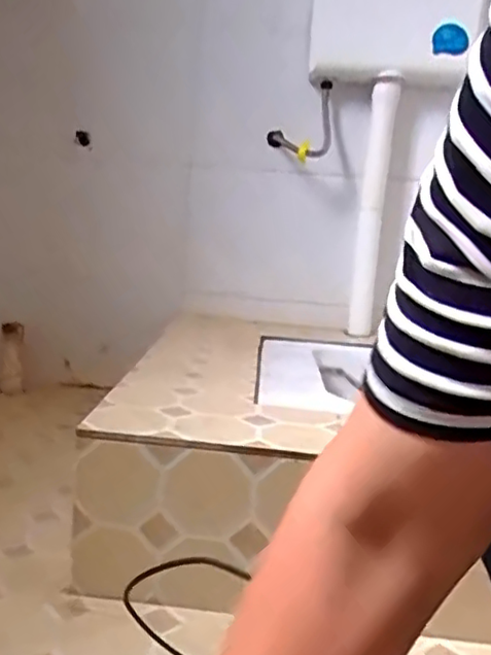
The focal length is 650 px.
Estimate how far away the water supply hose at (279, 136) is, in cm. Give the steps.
Endpoints: (268, 144), (332, 83)
Physical size: about 19.7 cm
Apparent size = sqrt((332 - 268)^2 + (144 - 83)^2) = 88 px
Distance from the camera = focal length * physical size / apparent size = 650 * 19.7 / 88 = 145.5 cm
